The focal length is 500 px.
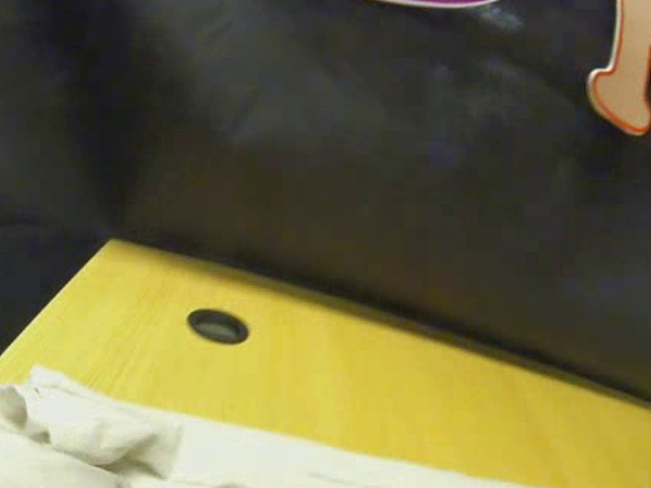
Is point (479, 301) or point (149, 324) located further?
point (479, 301)

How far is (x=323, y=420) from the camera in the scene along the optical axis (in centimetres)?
33.7

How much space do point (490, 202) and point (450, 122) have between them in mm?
95

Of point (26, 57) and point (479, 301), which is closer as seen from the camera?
point (26, 57)

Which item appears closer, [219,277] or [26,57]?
[26,57]

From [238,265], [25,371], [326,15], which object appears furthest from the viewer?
[238,265]

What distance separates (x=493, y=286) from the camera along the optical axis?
0.51m

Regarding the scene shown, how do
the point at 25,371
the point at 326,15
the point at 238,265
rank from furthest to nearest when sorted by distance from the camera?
1. the point at 238,265
2. the point at 326,15
3. the point at 25,371

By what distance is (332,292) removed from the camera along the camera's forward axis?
519mm

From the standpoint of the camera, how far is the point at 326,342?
17.36 inches

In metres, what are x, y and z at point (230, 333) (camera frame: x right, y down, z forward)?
(-0.079, 0.085, 0.394)

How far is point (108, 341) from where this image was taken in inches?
12.72

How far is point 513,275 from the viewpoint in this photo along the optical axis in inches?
19.83

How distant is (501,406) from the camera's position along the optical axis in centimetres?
46.2

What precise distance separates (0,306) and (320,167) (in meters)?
0.35

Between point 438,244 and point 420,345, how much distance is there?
0.12 metres

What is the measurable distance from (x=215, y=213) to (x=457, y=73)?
269 millimetres

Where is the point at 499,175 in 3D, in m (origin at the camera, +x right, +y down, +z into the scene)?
(0.170, -0.079, 0.443)

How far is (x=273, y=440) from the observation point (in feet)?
0.82

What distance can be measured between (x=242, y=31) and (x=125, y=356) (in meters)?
0.30

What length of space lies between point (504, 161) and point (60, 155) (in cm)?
40.1

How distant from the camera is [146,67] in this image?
1.190 ft

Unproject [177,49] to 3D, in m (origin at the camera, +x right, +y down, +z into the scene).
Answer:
(-0.101, -0.184, 0.358)
